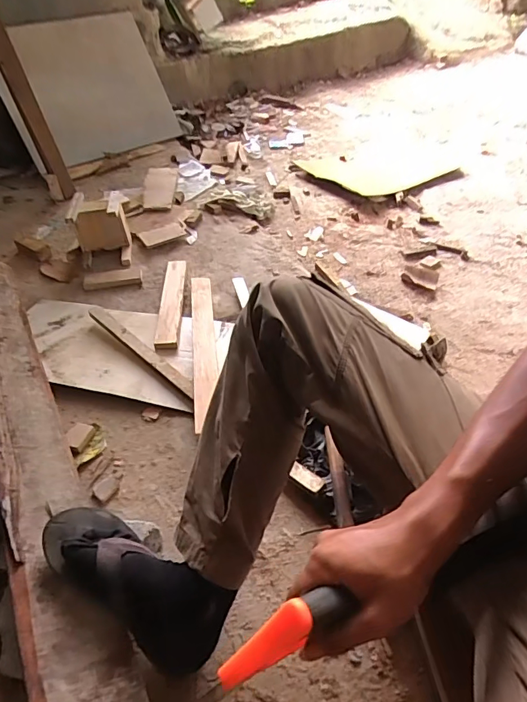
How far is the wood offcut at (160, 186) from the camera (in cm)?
154.5
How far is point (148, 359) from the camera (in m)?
1.006
